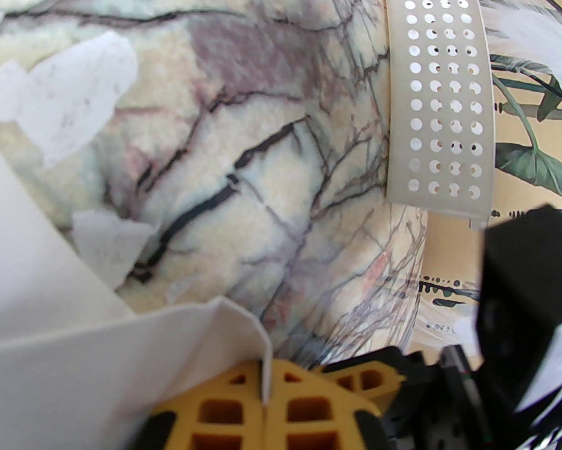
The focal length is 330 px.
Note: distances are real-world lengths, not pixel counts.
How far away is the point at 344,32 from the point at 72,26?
142mm

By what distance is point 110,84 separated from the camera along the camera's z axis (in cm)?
5.7

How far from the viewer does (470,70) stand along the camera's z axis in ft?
0.587

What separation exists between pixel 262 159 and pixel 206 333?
0.059 meters

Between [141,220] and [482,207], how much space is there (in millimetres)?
206

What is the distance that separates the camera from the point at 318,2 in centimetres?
12.2

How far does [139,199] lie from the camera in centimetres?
6.9

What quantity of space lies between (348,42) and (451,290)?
563 mm

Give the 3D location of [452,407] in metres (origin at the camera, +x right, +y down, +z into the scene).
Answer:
(0.071, 0.075, 0.100)

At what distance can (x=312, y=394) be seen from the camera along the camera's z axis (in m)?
0.071

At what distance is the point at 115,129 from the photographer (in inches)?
2.38

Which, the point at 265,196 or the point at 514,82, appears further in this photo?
the point at 514,82

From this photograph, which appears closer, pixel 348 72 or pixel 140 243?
pixel 140 243

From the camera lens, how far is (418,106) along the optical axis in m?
0.208

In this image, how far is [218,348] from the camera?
3.03 inches

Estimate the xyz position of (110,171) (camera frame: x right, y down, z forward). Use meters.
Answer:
(-0.036, -0.011, 0.061)

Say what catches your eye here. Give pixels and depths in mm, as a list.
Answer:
- napkin [78,387]: 46 mm

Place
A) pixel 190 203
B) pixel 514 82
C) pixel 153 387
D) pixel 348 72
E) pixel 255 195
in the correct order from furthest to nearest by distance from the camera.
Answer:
pixel 514 82 → pixel 348 72 → pixel 255 195 → pixel 190 203 → pixel 153 387
